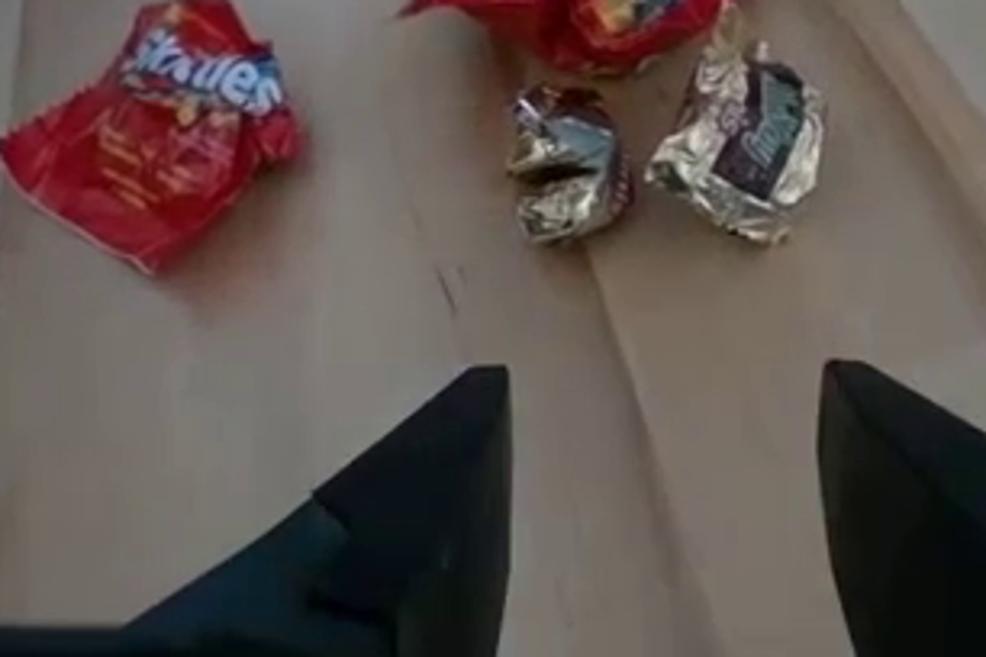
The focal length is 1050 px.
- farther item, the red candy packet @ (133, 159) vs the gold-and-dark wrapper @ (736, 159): The red candy packet.
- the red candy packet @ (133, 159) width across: 6 cm.
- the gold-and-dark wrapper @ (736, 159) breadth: 3 cm.
